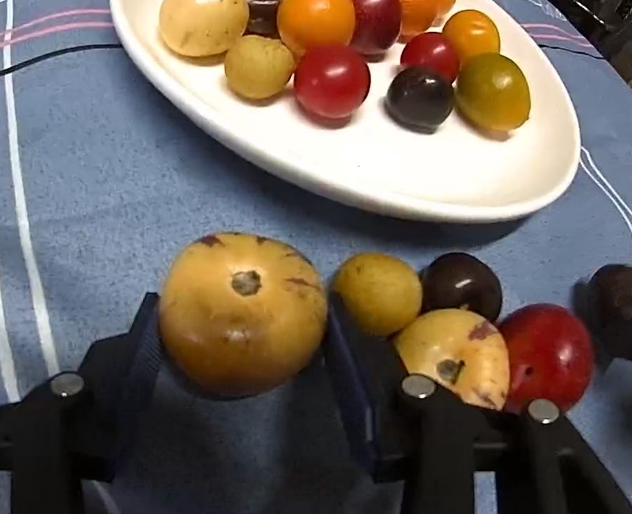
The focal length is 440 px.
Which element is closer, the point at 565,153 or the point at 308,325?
the point at 308,325

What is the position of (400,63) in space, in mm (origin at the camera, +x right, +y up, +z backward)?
(45, 94, -200)

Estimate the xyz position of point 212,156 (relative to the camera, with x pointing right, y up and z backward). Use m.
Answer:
(-0.038, 0.037, -0.155)

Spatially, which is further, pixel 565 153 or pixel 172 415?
pixel 565 153

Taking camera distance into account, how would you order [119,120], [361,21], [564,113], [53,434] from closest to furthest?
[53,434] → [119,120] → [361,21] → [564,113]

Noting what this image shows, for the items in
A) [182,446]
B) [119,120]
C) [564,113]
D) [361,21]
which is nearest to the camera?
[182,446]

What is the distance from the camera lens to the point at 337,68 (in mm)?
157

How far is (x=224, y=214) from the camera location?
14.7cm

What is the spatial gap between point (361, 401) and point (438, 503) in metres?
0.03

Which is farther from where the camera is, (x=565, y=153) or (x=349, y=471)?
(x=565, y=153)

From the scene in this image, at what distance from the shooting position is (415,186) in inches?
6.91

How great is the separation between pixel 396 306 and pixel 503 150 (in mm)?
128

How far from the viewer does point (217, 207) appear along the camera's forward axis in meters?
0.15

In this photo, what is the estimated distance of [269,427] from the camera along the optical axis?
4.67 inches

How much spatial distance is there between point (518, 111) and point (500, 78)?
0.76 inches

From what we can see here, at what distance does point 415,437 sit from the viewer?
0.08m

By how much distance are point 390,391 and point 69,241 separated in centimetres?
10.8

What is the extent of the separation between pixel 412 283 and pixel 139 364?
0.08 meters

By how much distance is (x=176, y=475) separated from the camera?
0.343 feet

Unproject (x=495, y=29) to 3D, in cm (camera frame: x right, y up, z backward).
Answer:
(10.9, 12.3, -20.9)

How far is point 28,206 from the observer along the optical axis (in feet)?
0.41

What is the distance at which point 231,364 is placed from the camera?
10.1 cm

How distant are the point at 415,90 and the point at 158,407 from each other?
156mm
